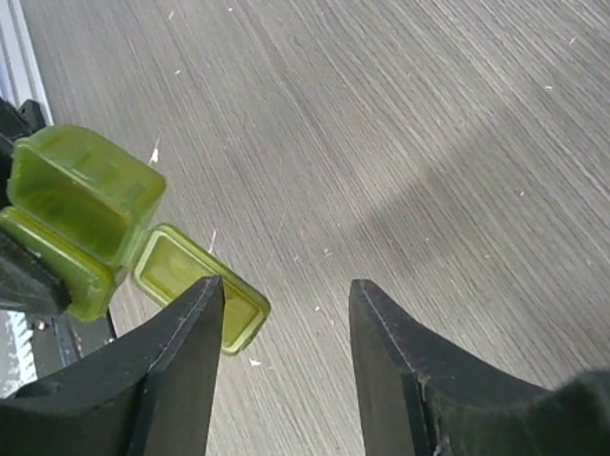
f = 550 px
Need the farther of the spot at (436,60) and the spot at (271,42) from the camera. spot at (271,42)
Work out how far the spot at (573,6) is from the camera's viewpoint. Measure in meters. 0.268
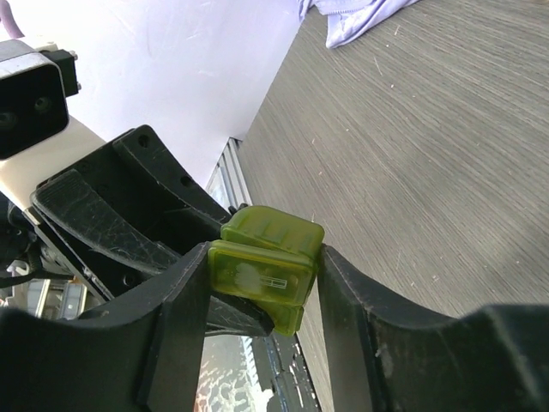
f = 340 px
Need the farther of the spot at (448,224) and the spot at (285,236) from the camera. spot at (448,224)
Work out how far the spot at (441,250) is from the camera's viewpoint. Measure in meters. 0.278
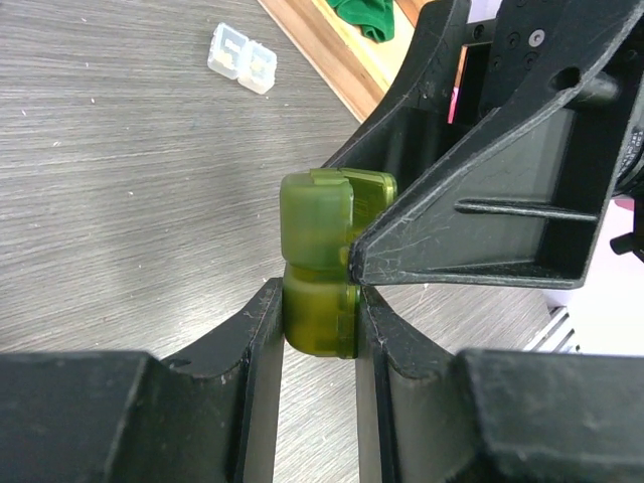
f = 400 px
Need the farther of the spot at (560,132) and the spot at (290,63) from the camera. spot at (290,63)
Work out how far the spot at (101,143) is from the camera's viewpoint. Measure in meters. 0.273
